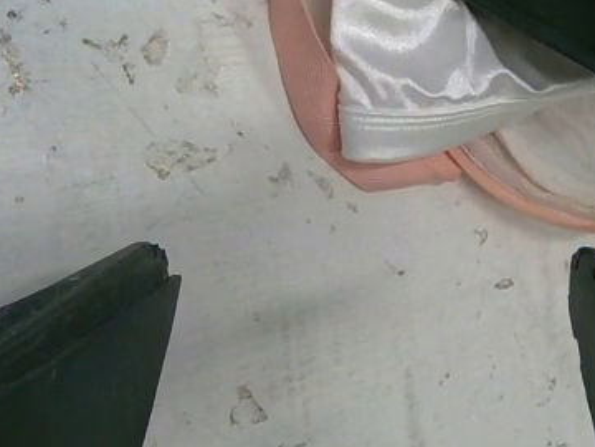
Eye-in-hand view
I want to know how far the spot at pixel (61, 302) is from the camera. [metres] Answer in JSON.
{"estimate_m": 0.11}
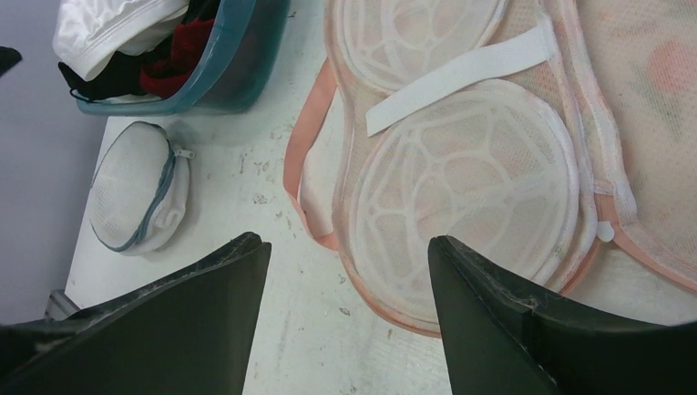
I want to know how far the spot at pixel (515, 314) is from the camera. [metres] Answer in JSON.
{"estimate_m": 0.07}
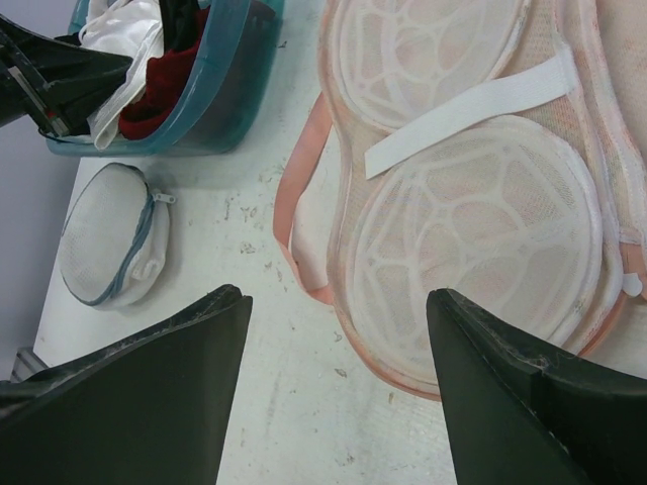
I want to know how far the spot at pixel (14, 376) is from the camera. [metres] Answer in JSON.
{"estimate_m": 0.72}
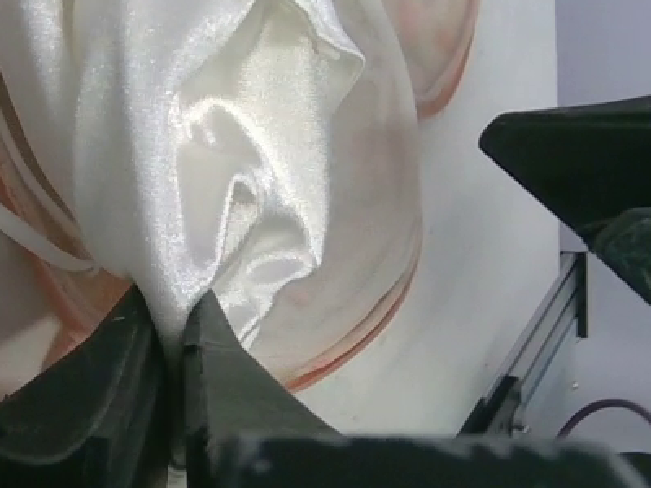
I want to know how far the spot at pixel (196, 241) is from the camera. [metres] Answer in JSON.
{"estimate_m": 0.13}
